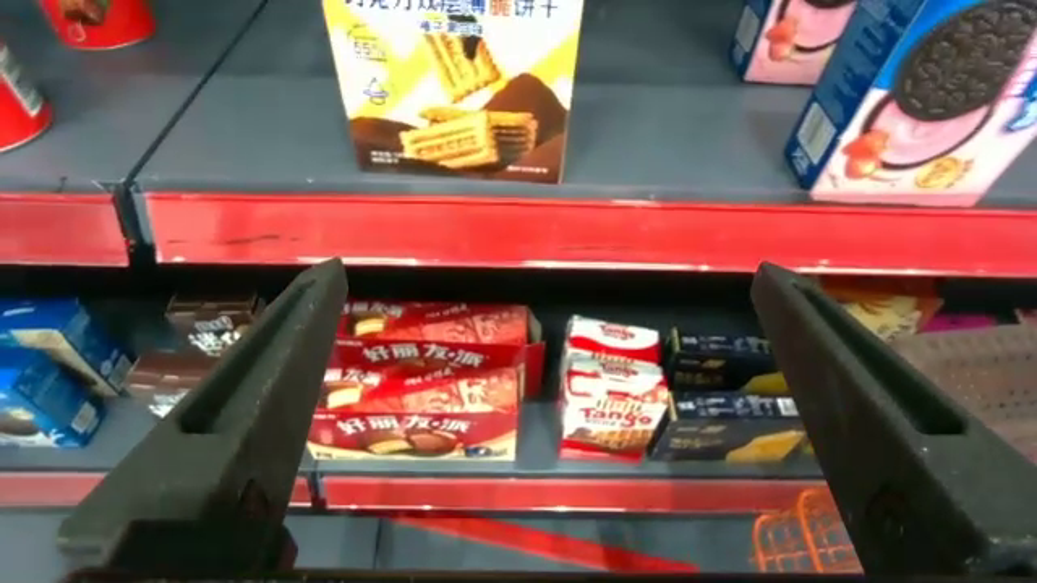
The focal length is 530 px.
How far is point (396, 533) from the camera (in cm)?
93.7
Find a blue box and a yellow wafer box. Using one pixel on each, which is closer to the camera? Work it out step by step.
Blue box: pixel (52, 413), depth ≈ 57.5 cm
Yellow wafer box: pixel (456, 67), depth ≈ 25.4 cm
Depths: 25.4 < 57.5
Answer: yellow wafer box
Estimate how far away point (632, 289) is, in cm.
84.2
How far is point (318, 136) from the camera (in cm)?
32.8
